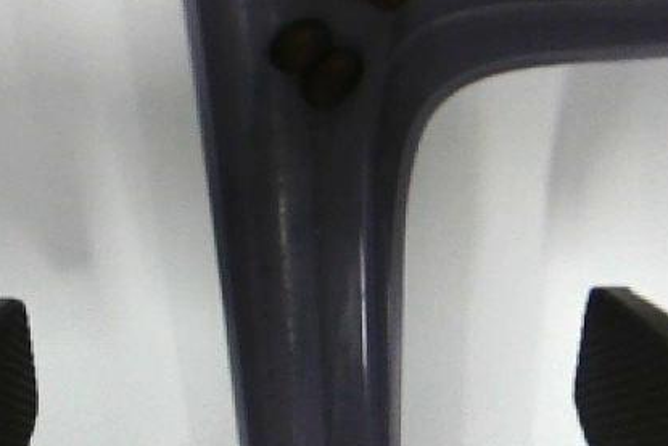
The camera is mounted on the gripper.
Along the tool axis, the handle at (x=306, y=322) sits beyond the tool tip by 4.0 centimeters.
